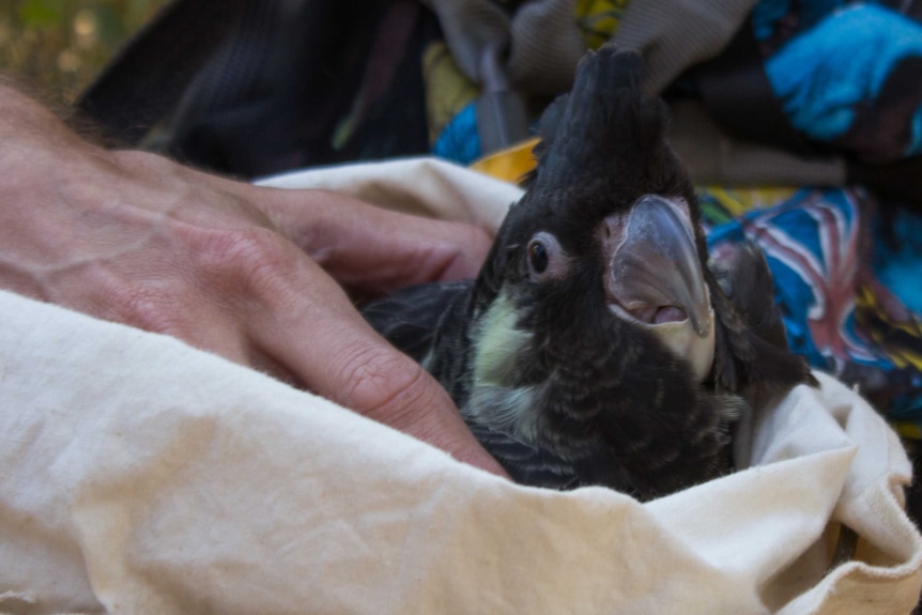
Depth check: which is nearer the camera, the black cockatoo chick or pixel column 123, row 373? Pixel column 123, row 373 is in front.
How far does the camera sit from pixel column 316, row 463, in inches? Looks like 13.6 inches.
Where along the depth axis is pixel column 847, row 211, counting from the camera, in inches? Maybe 22.0 inches.
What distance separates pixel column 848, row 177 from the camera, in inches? Approximately 22.3 inches.
